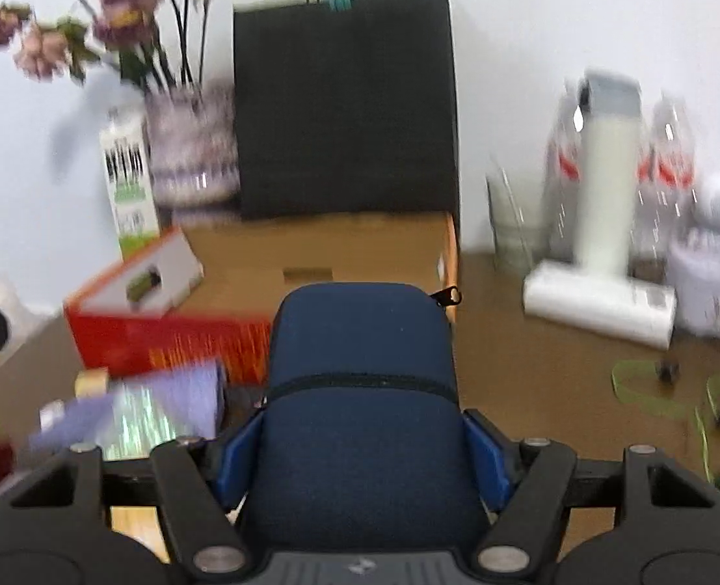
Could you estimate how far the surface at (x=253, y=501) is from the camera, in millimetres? That's 98 millimetres.
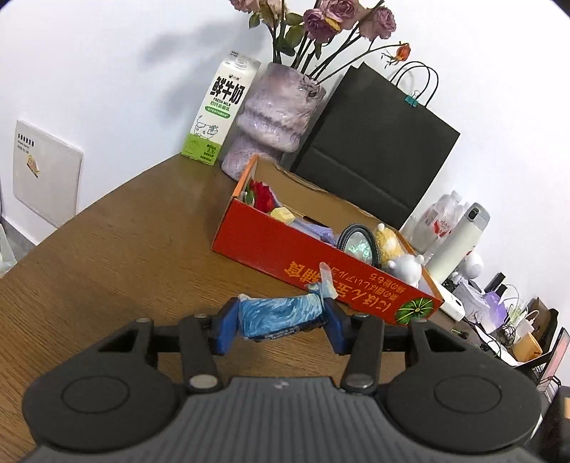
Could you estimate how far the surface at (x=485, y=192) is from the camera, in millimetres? That's 598 millimetres.
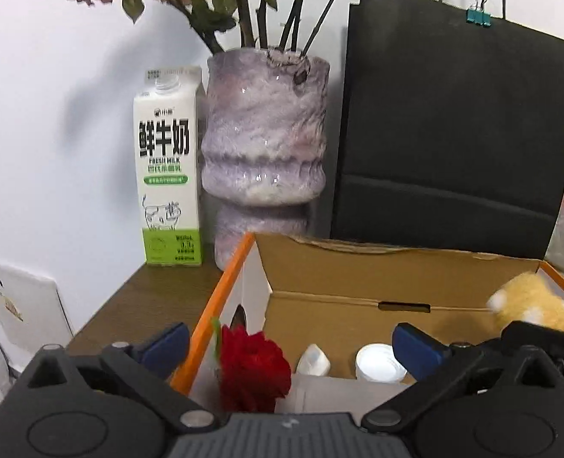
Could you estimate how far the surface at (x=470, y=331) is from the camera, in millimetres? That's 273 millimetres.
